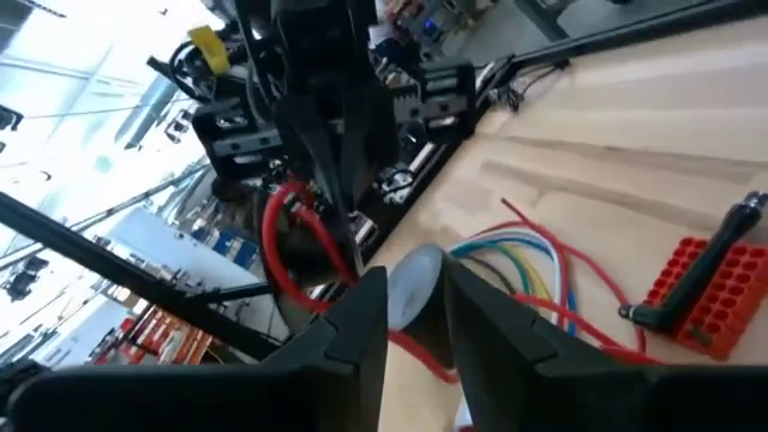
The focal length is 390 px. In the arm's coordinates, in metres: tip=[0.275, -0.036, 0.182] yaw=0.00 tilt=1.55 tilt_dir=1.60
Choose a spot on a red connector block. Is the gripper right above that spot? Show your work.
Red connector block: at (713, 325)
Spot straight below the gripper: below the picture
Error right in the picture ≈ 0.045 m
Error up in the picture ≈ 0.072 m
Picture right, in the arm's axes = (cos(yaw), sin(yaw)) = (cos(0.00), sin(0.00)) = (1.000, 0.000)
Picture up, in the arm's axes = (-sin(yaw), cos(yaw)) = (0.000, 1.000)
Move = error right * picture right + error up * picture up = 0.045 * (1.000, 0.000) + 0.072 * (0.000, 1.000) = (0.045, 0.072) m
Goal = tip + move = (0.275, -0.036) + (0.045, 0.072) = (0.320, 0.036) m
Length of the move = sqrt(0.045^2 + 0.072^2) = 0.085 m
Lined up (within 0.02 m)? 0.085 >= 0.02, so no
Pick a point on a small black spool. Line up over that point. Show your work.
Small black spool: at (420, 280)
Spot straight below the gripper: below the picture
Error right in the picture ≈ -0.099 m
Error up in the picture ≈ 0.231 m
Picture right, in the arm's axes = (cos(yaw), sin(yaw)) = (cos(0.00), sin(0.00)) = (1.000, 0.000)
Picture up, in the arm's axes = (-sin(yaw), cos(yaw)) = (0.000, 1.000)
Move = error right * picture right + error up * picture up = -0.099 * (1.000, 0.000) + 0.231 * (0.000, 1.000) = (-0.099, 0.231) m
Goal = tip + move = (0.275, -0.036) + (-0.099, 0.231) = (0.176, 0.195) m
Length of the move = sqrt((-0.099)^2 + 0.231^2) = 0.251 m
Lined up already (within 0.02 m)? 0.251 >= 0.02, so no
